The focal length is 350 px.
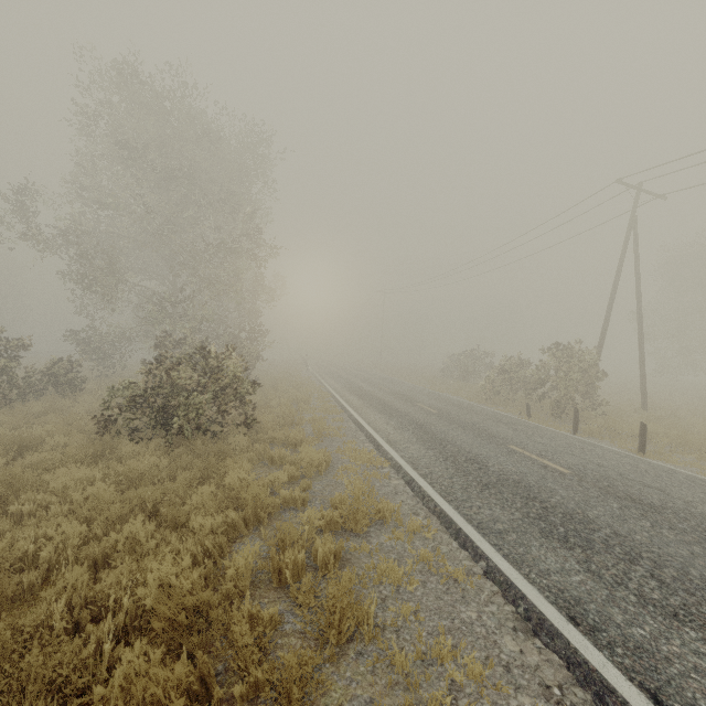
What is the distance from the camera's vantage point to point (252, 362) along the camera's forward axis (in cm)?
2209

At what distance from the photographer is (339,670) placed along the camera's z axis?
10.9 feet

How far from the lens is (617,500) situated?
6820 millimetres

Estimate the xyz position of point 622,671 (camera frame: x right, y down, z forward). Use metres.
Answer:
(2.49, 2.94, 3.26)

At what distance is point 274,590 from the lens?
4375 mm

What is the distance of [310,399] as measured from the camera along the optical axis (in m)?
17.8

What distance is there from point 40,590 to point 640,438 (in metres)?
14.4

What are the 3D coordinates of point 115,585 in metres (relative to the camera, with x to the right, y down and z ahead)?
(-2.64, 2.58, 3.92)

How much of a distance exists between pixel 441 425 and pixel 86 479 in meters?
10.5

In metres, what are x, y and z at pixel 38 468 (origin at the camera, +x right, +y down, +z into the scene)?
(-6.56, 2.40, 7.36)

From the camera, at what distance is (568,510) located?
6352mm

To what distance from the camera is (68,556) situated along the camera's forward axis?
15.5ft

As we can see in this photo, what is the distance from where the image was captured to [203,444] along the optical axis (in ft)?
30.6

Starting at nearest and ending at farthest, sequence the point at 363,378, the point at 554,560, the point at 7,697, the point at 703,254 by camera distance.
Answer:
1. the point at 7,697
2. the point at 554,560
3. the point at 363,378
4. the point at 703,254

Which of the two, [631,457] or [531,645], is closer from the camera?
[531,645]

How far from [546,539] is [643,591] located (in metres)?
1.25

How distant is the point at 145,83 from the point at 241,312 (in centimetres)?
1414

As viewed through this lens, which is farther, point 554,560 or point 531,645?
point 554,560

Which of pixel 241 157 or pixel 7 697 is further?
pixel 241 157

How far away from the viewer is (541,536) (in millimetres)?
5484

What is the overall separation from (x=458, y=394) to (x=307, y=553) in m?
20.2

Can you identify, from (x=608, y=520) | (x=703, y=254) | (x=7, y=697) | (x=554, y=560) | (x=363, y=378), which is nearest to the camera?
(x=7, y=697)

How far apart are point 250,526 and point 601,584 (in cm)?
501
